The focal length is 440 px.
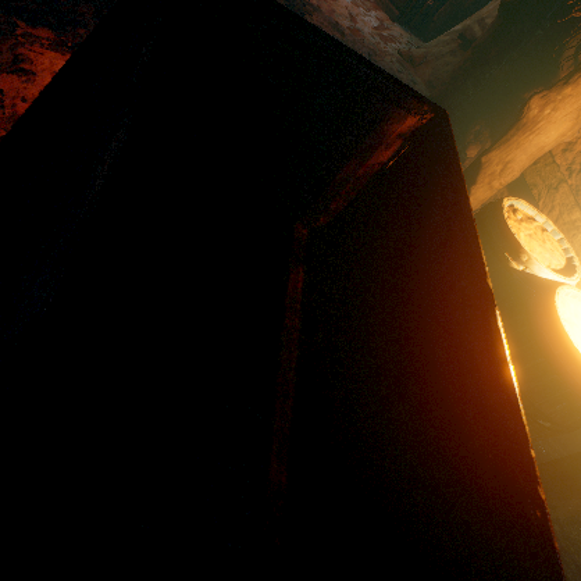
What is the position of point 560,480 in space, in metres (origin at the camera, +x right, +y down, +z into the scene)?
(1.43, 1.01, 2.47)

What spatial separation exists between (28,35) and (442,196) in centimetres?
276

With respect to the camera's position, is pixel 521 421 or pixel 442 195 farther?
pixel 442 195

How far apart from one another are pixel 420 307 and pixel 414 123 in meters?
0.73

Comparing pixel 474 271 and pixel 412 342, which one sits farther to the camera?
pixel 412 342

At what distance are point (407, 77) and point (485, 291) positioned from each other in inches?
216

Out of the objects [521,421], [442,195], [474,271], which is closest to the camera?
[521,421]

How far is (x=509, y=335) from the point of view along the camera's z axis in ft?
7.54

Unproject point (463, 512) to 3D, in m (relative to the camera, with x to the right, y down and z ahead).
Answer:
(0.33, 0.43, 0.88)

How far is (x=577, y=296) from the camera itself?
2.42m

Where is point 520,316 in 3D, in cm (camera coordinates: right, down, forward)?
(116, 13, 231)

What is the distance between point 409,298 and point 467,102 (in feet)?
16.7

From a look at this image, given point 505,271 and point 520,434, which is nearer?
point 520,434

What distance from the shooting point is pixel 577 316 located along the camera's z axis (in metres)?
2.33

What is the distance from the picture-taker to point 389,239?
1510mm

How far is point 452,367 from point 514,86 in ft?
17.0

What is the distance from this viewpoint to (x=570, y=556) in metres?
2.94

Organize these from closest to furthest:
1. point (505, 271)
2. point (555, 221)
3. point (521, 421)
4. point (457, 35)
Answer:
point (521, 421), point (505, 271), point (555, 221), point (457, 35)

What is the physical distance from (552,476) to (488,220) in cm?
143

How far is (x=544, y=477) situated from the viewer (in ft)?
8.34

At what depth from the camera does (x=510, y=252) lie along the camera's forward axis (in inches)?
94.6

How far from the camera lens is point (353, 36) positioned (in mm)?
5574

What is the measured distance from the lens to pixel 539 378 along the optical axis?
85.6 inches
